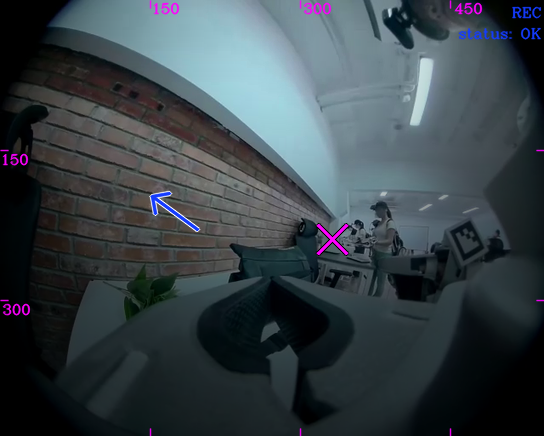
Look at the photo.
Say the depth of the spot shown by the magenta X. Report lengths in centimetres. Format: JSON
{"answer_cm": 175.0}
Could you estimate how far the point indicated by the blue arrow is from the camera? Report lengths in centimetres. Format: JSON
{"answer_cm": 33.9}
